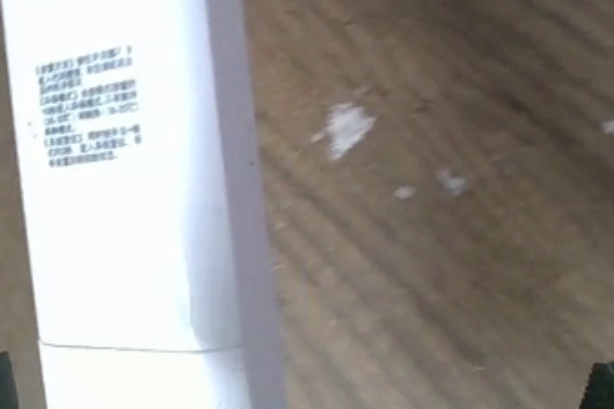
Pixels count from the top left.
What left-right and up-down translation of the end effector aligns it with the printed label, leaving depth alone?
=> Left 4.5 centimetres and up 2.2 centimetres.
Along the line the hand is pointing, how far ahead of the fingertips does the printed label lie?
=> 5.5 centimetres.
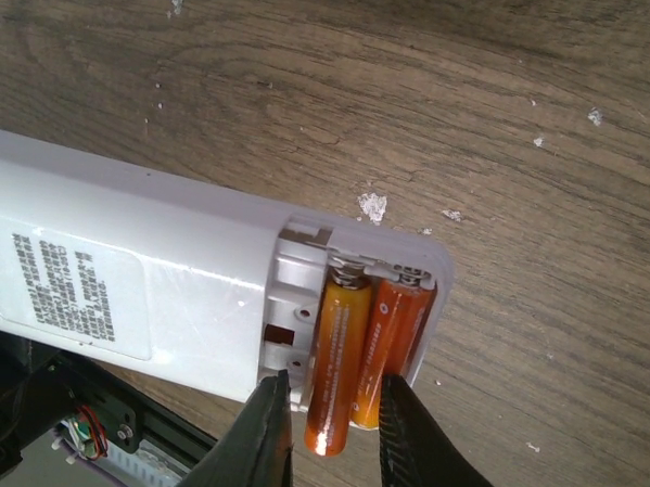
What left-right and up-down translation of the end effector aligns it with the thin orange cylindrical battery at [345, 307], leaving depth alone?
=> Left 0.2 centimetres and up 2.4 centimetres.
